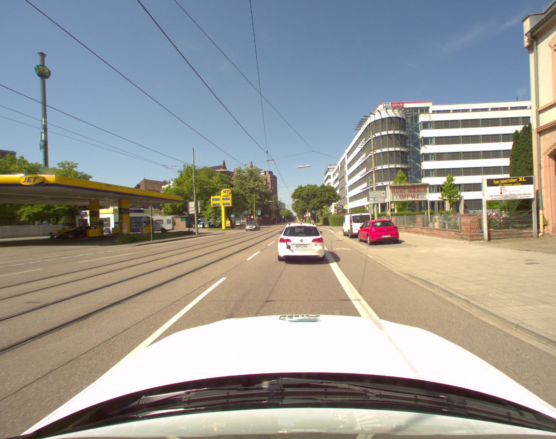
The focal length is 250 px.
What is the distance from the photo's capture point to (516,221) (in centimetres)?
1181

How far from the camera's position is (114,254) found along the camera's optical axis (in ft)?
48.4

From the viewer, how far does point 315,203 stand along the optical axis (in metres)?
49.8

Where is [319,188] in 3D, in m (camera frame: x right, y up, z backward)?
(9.07, 6.47, -53.19)

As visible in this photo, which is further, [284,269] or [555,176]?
[555,176]

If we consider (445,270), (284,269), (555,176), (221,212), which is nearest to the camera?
(445,270)

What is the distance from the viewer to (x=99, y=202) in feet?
124

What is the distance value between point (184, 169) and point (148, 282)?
7279cm

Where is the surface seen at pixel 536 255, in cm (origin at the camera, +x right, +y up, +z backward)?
(766, -106, -689)

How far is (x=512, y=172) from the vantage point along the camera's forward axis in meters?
11.9

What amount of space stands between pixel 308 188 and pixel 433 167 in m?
24.8

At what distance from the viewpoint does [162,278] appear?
286 inches

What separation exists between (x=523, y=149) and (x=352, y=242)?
9771 millimetres

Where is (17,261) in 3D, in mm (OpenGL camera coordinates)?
(-13649, -2183, -14369)

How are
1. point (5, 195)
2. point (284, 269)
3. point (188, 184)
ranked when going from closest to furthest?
point (284, 269) → point (5, 195) → point (188, 184)

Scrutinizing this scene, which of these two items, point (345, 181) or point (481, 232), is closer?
point (481, 232)

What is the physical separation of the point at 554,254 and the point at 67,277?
14621 millimetres

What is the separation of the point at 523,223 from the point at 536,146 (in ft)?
11.6

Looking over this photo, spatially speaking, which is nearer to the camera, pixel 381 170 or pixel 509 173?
pixel 509 173

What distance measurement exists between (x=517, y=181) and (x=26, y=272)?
20493mm

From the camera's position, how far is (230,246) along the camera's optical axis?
1604 centimetres

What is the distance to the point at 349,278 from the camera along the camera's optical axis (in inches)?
251

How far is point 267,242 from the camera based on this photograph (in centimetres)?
1725
